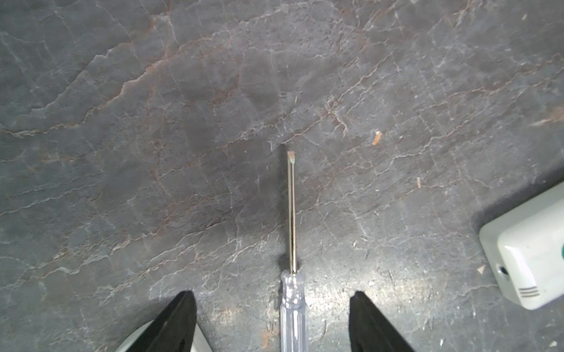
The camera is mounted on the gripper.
### checking depth order, the spot at pixel (183, 303) or the screwdriver at (292, 289) nearer the camera?
the spot at pixel (183, 303)

### How far is the remote at (540, 240) from me, looking through this camera?
14.9 centimeters

### In three-dimensional space, how far apart are the remote at (540, 240) and the screwdriver at (292, 289)?
15.4 centimeters

### Give me the range from the camera to the spot at pixel (234, 321).
14.8 centimeters

### If you stretched a string from the spot at pixel (370, 117) straight to the spot at pixel (234, 321), how long would it be?
15.3 centimeters

### Can you measure the spot at pixel (183, 303) to the spot at pixel (402, 163)?
14.5 centimeters

### Estimate how far the spot at pixel (42, 326) lies from the spot at pixel (43, 349) in the physical scene.
1.4 centimeters

